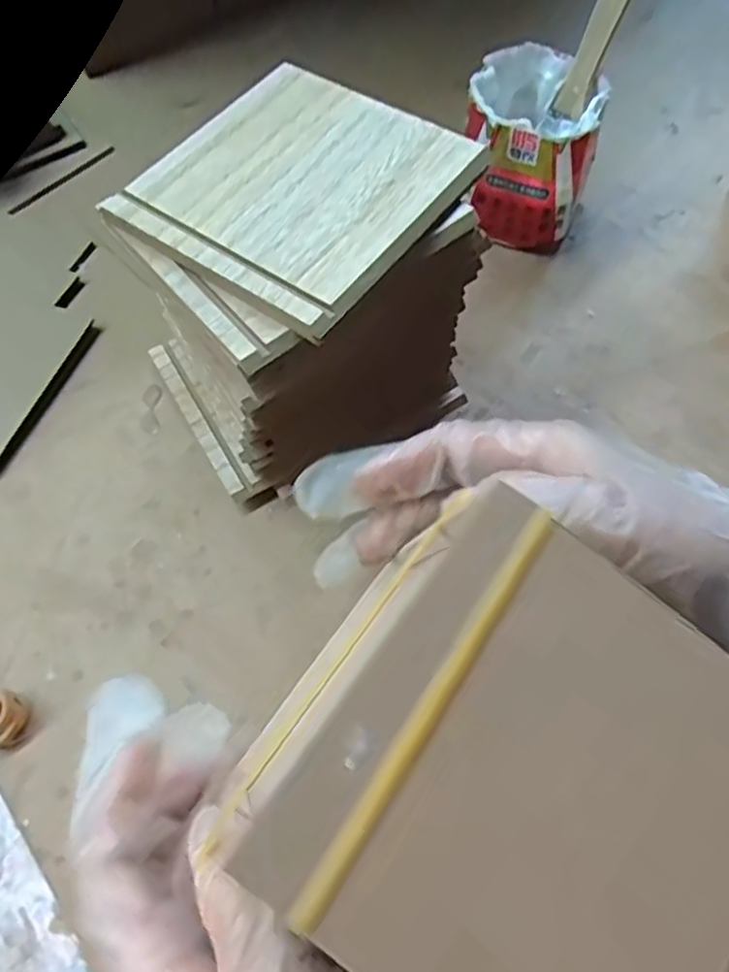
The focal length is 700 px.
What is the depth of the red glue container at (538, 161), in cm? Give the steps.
Edge pixels: (538, 43), (538, 253)
Physical span ≈ 11.6 cm
Span in the image = 253 - 43 = 210 px
Distance = focal length * physical span / span in the image = 700 * 11.6 / 210 = 38.7 cm
